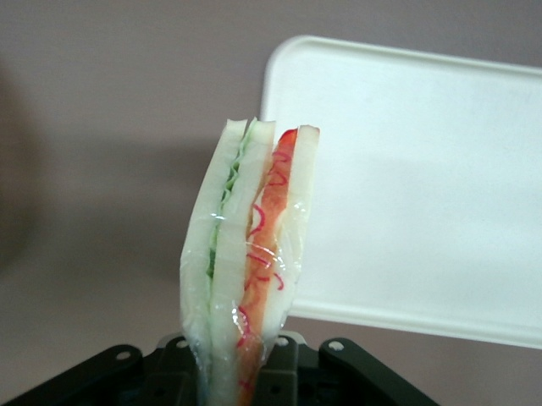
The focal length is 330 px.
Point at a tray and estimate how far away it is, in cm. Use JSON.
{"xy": [406, 187], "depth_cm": 31.2}
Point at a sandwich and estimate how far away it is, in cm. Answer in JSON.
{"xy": [246, 263], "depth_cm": 11.1}
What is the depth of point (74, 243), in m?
0.345
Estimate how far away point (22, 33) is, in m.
0.293
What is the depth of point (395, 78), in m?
0.288
